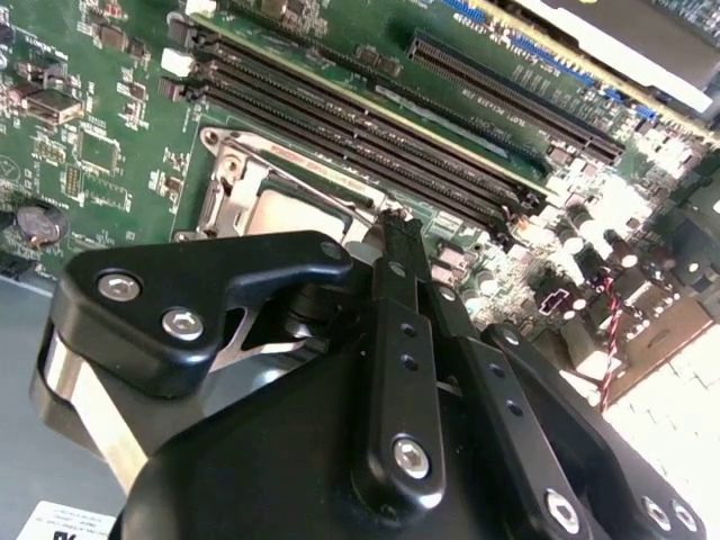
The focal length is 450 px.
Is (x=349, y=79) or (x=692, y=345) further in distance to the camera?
(x=692, y=345)

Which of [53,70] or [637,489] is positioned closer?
[637,489]

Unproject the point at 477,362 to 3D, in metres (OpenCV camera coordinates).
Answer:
(0.025, 0.020, 0.092)

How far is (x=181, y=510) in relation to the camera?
0.051 meters

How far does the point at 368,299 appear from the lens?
4.42 inches

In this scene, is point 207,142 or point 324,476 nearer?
point 324,476

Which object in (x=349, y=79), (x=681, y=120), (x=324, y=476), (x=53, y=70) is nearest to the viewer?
(x=324, y=476)

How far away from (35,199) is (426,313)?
201 mm

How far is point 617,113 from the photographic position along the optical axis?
0.550 ft

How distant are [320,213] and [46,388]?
12.8 centimetres

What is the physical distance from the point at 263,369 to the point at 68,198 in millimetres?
133

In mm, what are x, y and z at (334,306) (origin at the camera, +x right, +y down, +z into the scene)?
(-6, 10, 110)

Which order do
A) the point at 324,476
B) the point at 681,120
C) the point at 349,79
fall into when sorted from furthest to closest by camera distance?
the point at 349,79 → the point at 681,120 → the point at 324,476

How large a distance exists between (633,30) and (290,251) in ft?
0.290

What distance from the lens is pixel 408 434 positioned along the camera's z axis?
67mm

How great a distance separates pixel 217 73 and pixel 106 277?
0.119 meters

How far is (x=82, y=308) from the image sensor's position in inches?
2.66

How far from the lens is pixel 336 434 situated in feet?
0.231

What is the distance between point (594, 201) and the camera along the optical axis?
18.7cm

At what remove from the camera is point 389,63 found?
16.3cm

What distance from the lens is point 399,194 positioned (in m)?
0.193

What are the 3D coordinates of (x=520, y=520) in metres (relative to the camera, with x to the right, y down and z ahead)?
(0.023, 0.037, 0.064)

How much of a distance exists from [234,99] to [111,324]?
128 mm
